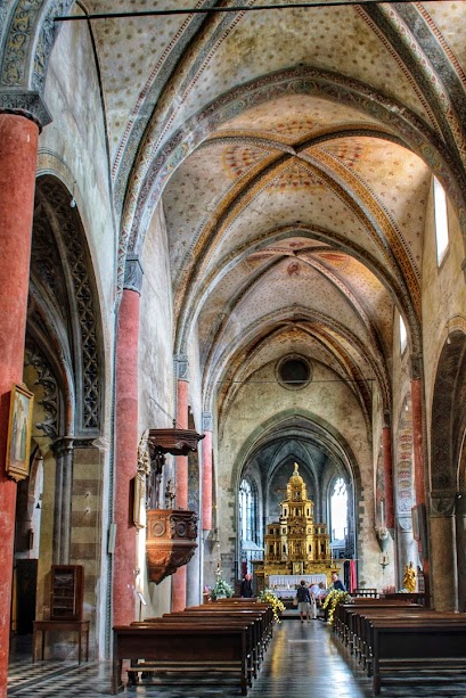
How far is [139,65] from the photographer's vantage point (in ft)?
49.7

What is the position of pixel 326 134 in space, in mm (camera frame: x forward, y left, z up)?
(19830, -2173, 4954)

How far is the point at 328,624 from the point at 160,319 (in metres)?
11.1

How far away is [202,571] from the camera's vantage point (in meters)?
29.8

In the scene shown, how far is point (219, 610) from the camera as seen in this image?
1484 cm

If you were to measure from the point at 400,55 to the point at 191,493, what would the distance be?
17.4 meters

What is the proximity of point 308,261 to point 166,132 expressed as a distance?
41.4 feet

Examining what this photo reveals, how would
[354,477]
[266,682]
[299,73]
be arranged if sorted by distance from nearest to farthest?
1. [266,682]
2. [299,73]
3. [354,477]

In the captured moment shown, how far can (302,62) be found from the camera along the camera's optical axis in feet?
56.4

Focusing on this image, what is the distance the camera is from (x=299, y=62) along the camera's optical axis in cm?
1718

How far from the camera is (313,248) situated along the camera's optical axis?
88.9ft

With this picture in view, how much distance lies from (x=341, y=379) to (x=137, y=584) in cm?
2304

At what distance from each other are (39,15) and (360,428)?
3031 cm

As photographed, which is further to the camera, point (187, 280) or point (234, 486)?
point (234, 486)

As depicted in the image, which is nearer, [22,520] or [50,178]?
[50,178]

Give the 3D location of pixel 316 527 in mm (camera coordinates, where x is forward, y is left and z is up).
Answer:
(43723, -4346, -9353)

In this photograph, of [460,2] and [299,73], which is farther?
[299,73]

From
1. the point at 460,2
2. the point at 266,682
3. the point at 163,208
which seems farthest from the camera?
the point at 163,208

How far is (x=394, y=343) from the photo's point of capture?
2894cm

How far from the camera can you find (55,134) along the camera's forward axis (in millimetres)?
11905

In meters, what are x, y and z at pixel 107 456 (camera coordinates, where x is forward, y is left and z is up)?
(14.79, 2.18, -1.87)

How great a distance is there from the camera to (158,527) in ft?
56.9

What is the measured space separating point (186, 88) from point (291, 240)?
11.4 m
